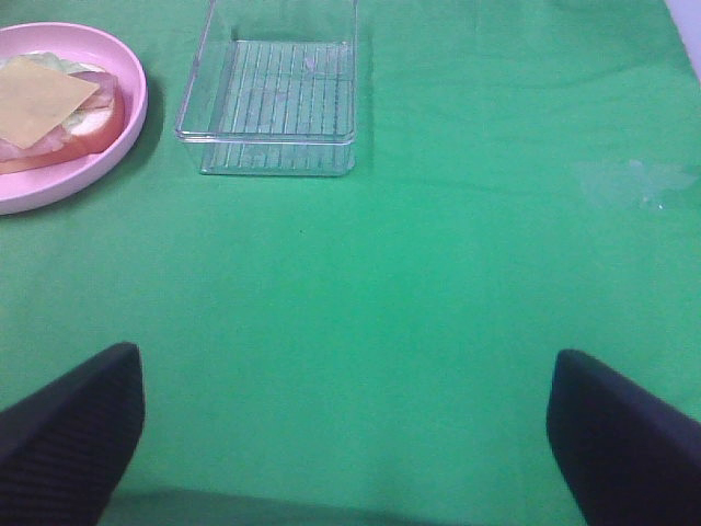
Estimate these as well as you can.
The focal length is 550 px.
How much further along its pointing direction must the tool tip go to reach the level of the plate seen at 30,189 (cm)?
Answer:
around 30.6 cm
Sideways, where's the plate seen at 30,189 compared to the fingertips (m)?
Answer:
left 0.234 m
